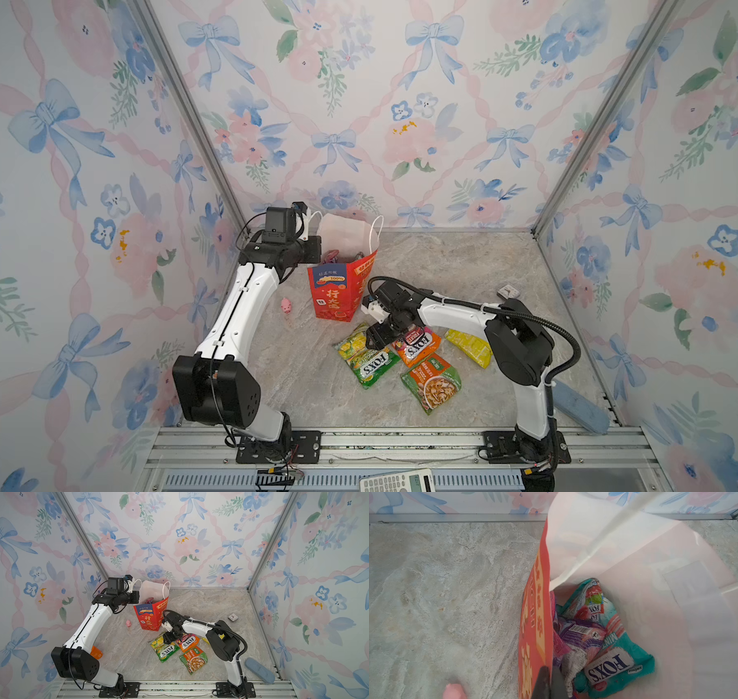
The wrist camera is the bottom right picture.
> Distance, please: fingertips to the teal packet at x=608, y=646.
Roughly 162 mm.
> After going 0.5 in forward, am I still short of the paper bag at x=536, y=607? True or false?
True.
